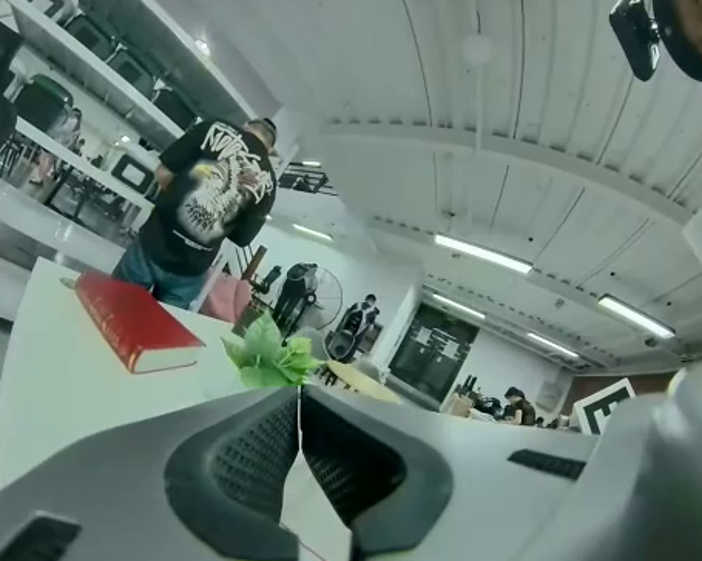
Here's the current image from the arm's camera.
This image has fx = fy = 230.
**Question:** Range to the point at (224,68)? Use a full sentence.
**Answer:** The range from the camera to the point at (224,68) is 1.63m.

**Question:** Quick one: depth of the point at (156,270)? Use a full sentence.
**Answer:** From where the picture was taken, the point at (156,270) is about 0.73m away.

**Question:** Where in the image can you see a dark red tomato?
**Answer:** I don't see the dark red tomato anywhere in the frame.

